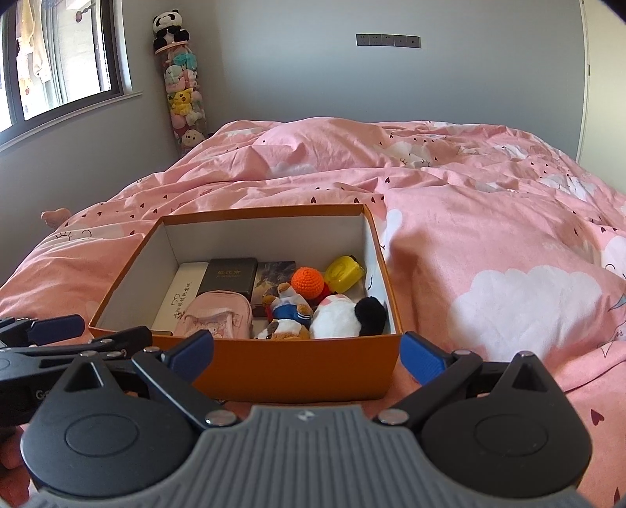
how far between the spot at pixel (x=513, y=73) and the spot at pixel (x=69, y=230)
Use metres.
Roughly 2.538 metres.
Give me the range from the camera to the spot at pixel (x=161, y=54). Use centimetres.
154.4 centimetres or so.
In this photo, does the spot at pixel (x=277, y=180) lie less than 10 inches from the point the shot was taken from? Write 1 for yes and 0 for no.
0
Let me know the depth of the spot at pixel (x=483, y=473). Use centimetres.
That's 3.6 centimetres.
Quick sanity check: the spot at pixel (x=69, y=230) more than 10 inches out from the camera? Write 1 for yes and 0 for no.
1
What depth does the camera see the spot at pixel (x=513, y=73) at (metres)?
That's 1.370 metres.
